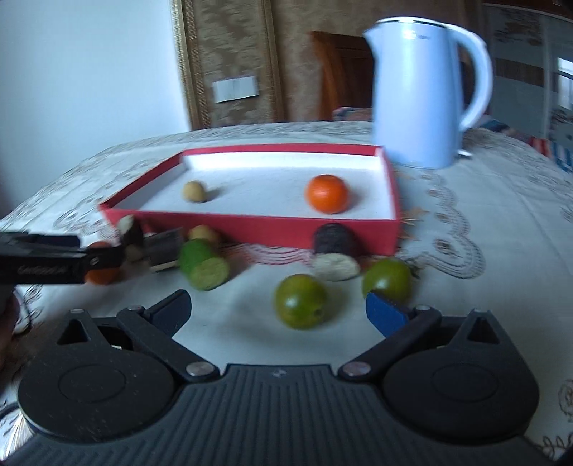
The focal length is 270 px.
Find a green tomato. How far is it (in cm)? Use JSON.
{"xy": [389, 275], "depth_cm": 14.8}
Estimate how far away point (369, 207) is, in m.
0.265
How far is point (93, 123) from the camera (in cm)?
88.0
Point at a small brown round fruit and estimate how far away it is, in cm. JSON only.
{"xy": [193, 190], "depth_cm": 30.6}
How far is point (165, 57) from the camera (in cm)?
82.4
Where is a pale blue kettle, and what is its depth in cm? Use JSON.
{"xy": [420, 120], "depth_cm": 32.6}
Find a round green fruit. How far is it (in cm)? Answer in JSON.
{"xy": [299, 296], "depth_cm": 14.5}
